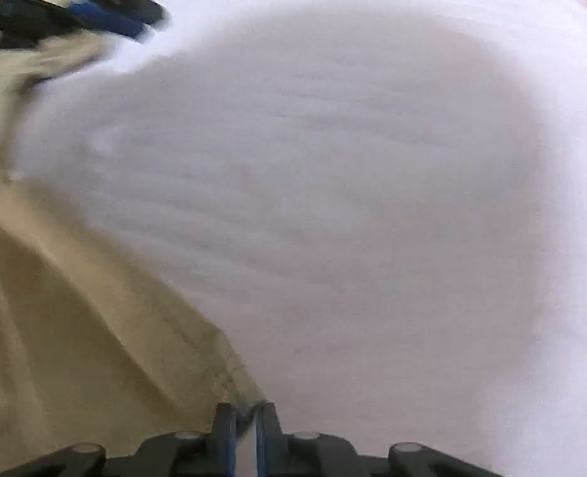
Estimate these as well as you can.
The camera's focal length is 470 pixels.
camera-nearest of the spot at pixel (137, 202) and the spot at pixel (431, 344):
spot at pixel (431, 344)
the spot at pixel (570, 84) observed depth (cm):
23.1
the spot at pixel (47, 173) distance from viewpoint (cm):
27.1
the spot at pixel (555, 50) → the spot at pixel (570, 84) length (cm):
2.5
